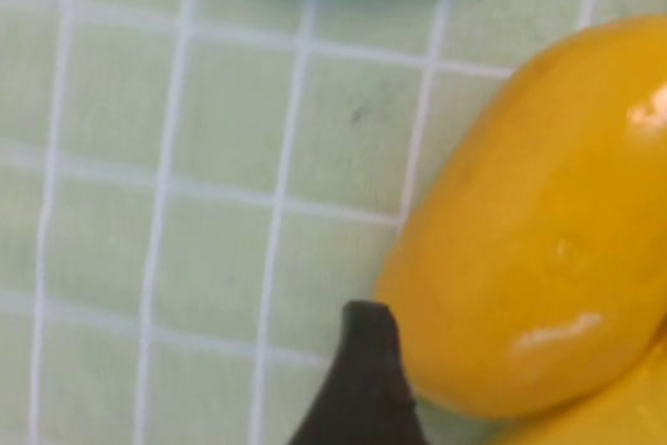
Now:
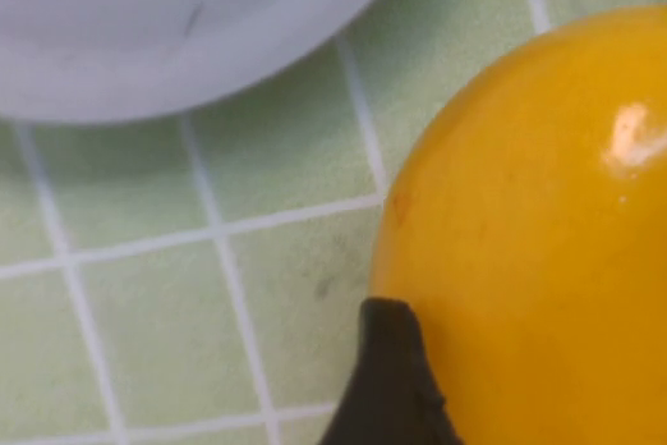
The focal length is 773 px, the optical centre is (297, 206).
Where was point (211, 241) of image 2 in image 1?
[295, 51]
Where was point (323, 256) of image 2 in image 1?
[371, 94]
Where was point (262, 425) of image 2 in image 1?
[270, 208]
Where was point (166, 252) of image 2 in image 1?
[259, 47]
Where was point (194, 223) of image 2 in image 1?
[289, 33]
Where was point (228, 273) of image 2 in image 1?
[296, 80]
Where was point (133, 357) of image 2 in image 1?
[199, 116]
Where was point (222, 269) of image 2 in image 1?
[294, 75]
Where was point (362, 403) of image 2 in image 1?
on the gripper
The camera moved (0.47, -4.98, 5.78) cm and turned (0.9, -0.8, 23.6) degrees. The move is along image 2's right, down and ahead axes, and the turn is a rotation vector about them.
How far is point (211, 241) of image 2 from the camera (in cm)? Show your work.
In image 1: (295, 51)
Lens distortion: small
With the camera's turn undone = (295, 51) rotated by (-0.9, 0.8, -23.6) degrees = (246, 75)
Parallax in y = 75 - 241 = -166 px
Pixels from centre = 75 - 206 = -131 px
Depth = (focal length × move down - pixels from centre × move ahead) / parallax = (773 × (-4.98) - (-131) × 5.78) / (-166) = (-3849.54 - (-757.18)) / (-166) = -3092.36 / (-166) = 18.6 cm
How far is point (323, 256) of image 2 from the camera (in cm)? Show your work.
In image 1: (371, 94)
Lens distortion: small
With the camera's turn undone = (371, 94) rotated by (-0.9, 0.8, -23.6) degrees = (333, 84)
Parallax in y = 84 - 256 = -172 px
Pixels from centre = 84 - 206 = -122 px
Depth = (focal length × move down - pixels from centre × move ahead) / parallax = (773 × (-4.98) - (-122) × 5.78) / (-172) = (-3849.54 - (-705.16)) / (-172) = -3144.38 / (-172) = 18.3 cm
